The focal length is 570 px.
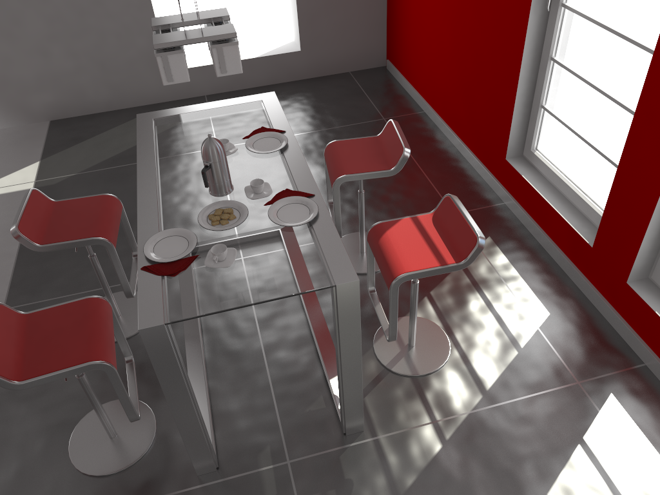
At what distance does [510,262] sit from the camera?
3598 mm

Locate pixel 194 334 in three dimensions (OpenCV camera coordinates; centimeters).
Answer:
(-76, 49, 323)

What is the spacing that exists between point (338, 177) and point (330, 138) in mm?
1882

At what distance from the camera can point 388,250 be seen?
263cm

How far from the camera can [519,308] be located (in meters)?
3.29

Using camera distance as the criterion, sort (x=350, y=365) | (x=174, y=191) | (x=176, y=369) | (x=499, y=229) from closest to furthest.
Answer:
1. (x=176, y=369)
2. (x=350, y=365)
3. (x=174, y=191)
4. (x=499, y=229)

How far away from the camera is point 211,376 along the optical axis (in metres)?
3.05

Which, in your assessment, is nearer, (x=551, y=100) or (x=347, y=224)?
(x=551, y=100)

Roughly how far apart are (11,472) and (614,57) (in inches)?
141

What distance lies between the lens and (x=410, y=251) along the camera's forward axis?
2601mm

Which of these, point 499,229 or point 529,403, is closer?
point 529,403

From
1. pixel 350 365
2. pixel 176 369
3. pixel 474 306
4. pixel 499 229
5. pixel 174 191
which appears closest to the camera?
pixel 176 369

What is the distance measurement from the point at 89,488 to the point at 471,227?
6.86 feet

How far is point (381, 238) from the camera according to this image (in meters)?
2.70

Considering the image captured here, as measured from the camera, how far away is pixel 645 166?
8.81 feet

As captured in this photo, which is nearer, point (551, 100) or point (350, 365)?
point (350, 365)

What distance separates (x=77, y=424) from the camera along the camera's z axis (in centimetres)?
285

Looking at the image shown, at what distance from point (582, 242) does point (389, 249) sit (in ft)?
4.44

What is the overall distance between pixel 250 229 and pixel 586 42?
6.98ft

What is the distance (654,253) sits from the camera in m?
2.90

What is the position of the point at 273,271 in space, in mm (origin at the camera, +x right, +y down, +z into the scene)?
(-214, 89, 2166)

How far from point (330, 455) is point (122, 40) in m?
4.26

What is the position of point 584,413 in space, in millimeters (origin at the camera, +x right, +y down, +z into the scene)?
(1225, 799, 2753)
